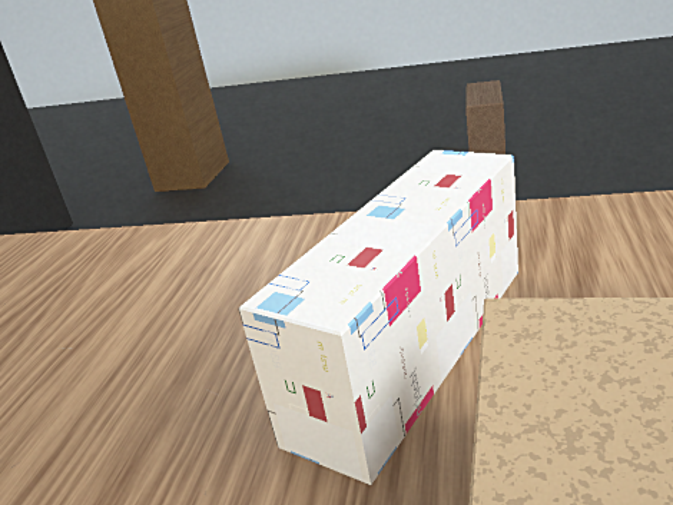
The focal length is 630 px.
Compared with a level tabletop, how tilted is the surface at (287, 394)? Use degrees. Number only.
90
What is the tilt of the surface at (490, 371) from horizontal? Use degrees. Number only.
0
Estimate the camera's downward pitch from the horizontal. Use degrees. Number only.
28
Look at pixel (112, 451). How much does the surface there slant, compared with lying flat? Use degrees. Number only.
0
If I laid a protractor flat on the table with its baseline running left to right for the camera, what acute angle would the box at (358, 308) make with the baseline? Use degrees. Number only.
56
